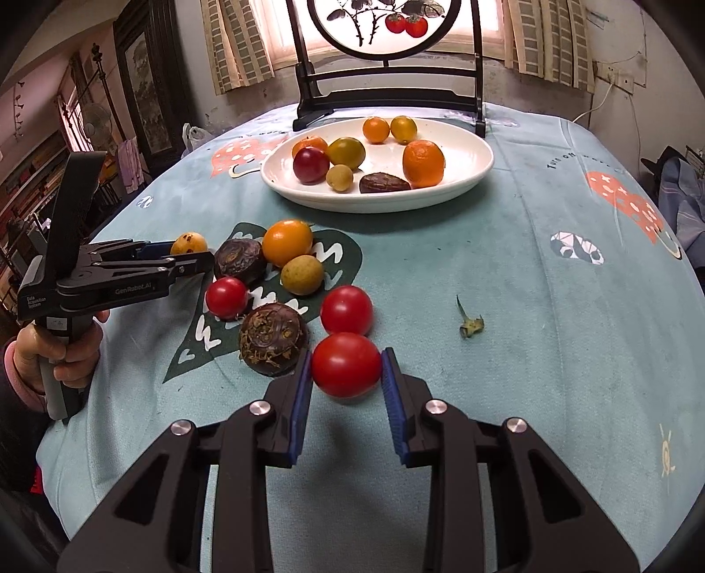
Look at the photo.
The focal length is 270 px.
Placing cropped thumbnails of the orange fruit at pixel x=424, y=160 and the yellow fruit at pixel x=302, y=275 side by side in their original left-to-right order, which would be at the right end, the yellow fruit at pixel x=302, y=275 or the orange fruit at pixel x=424, y=160?

the orange fruit

When rendering a z-buffer whose values increase with distance from the camera, which has the smaller value, the yellow fruit at pixel x=302, y=275 or the round red cherry tomato at pixel x=346, y=362?

the round red cherry tomato

If this photo were converted to a disparity image with closer points shown lighter, which would be lighter, the orange fruit at pixel x=424, y=160 or the round red cherry tomato at pixel x=346, y=362?

the round red cherry tomato

If a finger tracing straight across the picture must touch the orange fruit at pixel x=424, y=160 before the yellow fruit at pixel x=302, y=275, does it start from the right or left?

right

Is the white oval plate at pixel x=468, y=154 neither left of the centre nor in the exact middle of the photo?

yes

Panning which way, left or right, would be a mistake if you want the white oval plate at pixel x=468, y=154 centred in the shot?

left

